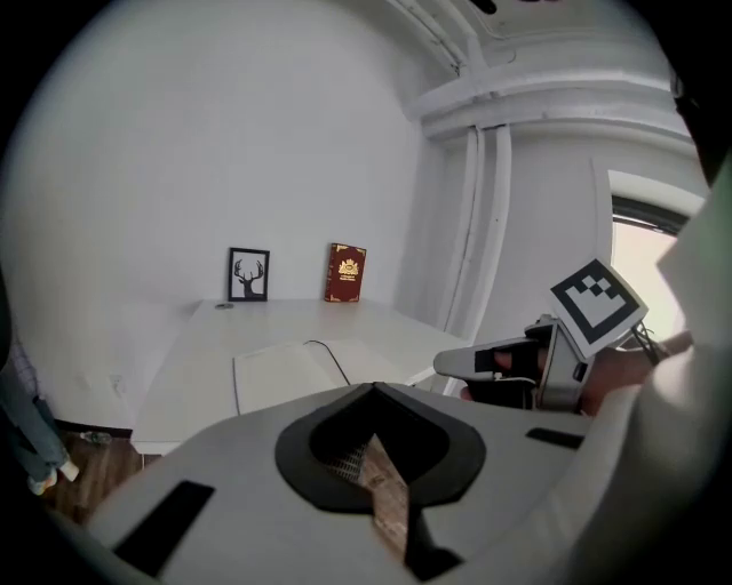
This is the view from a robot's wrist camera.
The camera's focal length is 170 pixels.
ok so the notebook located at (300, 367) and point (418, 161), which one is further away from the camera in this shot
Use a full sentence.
Depth comparison of the notebook located at (300, 367) and point (418, 161): the farther is point (418, 161).
